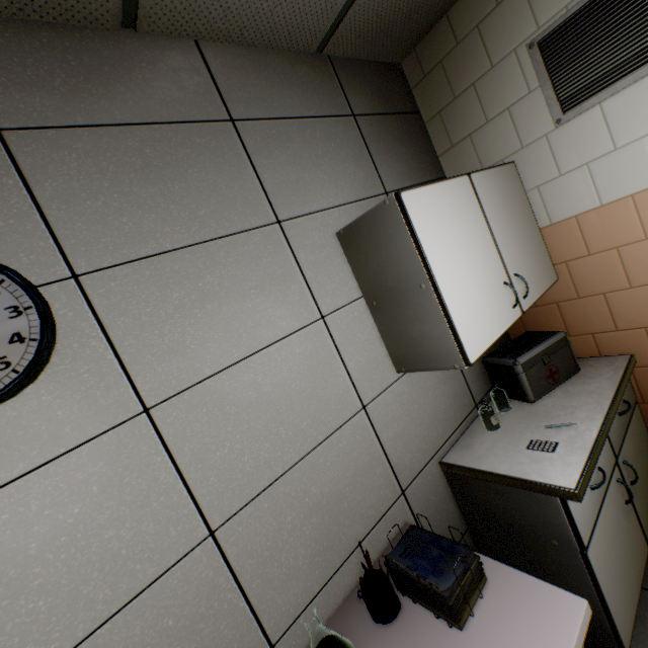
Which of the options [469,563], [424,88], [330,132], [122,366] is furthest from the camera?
[424,88]

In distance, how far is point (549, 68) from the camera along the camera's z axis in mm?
1741

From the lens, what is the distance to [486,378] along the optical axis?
2.22m

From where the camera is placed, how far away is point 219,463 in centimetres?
118

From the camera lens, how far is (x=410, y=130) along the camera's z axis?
2.22 meters

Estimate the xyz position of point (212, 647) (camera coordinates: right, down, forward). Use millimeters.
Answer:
(-370, 1071, 1072)

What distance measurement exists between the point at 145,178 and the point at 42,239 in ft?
1.32

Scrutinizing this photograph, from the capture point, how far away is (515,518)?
1.53 metres

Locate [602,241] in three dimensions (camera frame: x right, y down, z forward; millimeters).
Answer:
(1608, -476, 1867)

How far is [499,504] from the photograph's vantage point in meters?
1.57

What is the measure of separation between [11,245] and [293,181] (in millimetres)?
1098

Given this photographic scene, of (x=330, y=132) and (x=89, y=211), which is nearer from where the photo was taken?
(x=89, y=211)

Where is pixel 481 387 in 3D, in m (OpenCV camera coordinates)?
(1.05, 0.42, 2.17)

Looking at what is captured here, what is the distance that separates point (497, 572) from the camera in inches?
47.0

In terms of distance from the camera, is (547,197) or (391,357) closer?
(391,357)

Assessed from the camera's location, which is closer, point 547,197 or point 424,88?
point 547,197

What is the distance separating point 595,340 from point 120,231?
8.76 feet

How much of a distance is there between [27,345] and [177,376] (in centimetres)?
41

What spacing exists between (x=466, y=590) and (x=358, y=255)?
1.37 m

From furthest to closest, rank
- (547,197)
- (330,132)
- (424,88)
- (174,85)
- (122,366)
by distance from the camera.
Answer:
1. (424,88)
2. (547,197)
3. (330,132)
4. (174,85)
5. (122,366)

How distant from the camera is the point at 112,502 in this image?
3.26 ft

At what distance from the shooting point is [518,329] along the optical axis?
2.41 m

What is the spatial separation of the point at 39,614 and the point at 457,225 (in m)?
1.97
